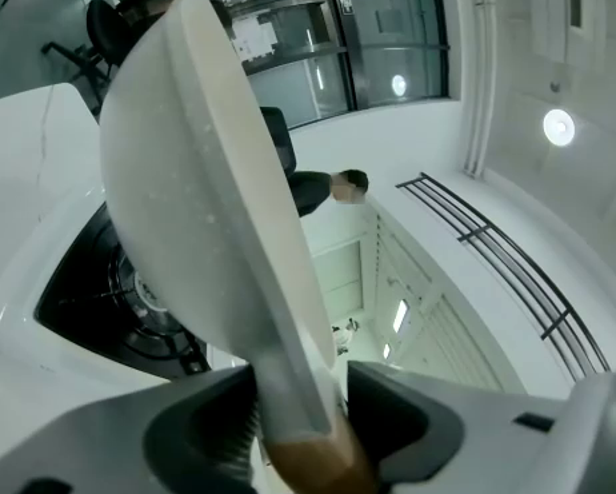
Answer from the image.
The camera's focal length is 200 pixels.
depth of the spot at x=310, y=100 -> 2.50 m
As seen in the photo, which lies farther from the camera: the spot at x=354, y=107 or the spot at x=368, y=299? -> The spot at x=368, y=299
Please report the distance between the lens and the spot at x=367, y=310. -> 6.22 m
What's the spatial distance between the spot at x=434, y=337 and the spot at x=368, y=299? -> 3.00 m
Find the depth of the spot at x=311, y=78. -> 2.31 m
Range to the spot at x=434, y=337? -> 2.77 m
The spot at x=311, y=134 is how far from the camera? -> 2.57 m
